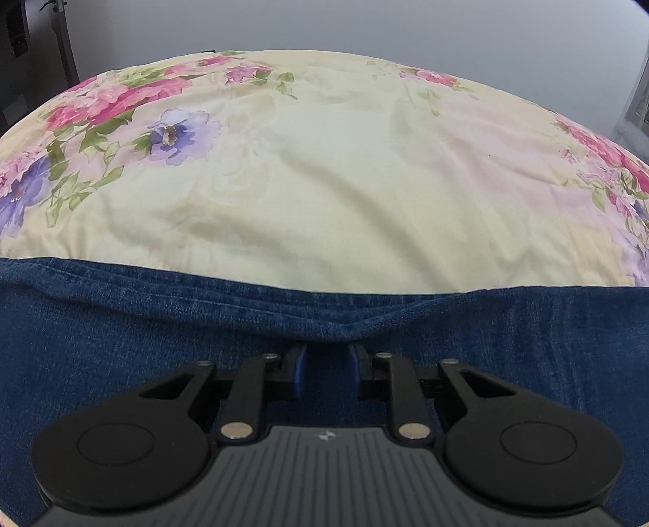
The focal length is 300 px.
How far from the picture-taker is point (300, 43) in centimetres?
120.1

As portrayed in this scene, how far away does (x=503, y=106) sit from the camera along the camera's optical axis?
35.4 cm

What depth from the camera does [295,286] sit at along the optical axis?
0.164 meters

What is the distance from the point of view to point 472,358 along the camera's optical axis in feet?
0.442

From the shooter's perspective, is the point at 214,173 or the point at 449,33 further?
the point at 449,33

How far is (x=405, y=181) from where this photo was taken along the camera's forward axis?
223 mm

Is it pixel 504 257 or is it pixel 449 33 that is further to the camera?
pixel 449 33

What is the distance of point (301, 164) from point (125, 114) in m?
0.232

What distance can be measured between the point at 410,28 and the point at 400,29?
5.1 centimetres

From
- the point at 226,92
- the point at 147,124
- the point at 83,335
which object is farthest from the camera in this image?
the point at 226,92

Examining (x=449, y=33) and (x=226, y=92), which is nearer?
(x=226, y=92)

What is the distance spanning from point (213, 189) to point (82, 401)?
0.162 meters

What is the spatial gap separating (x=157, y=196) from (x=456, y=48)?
5.040 feet

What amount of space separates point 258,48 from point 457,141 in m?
1.502

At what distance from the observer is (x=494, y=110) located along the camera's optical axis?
0.337 m

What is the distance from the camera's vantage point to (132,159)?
8.40 inches

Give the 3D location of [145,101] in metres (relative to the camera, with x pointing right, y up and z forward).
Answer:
(-0.222, 0.209, 0.282)

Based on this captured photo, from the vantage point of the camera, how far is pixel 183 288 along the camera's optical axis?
0.143m

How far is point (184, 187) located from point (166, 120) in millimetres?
123

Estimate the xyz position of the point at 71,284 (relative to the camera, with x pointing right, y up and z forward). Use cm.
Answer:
(-15.4, -0.8, 13.6)

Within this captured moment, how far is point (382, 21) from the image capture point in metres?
1.037

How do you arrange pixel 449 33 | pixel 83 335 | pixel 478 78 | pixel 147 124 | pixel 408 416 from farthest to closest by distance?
pixel 478 78
pixel 449 33
pixel 147 124
pixel 83 335
pixel 408 416

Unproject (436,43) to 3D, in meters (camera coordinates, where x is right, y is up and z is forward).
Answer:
(0.525, 1.087, 1.067)
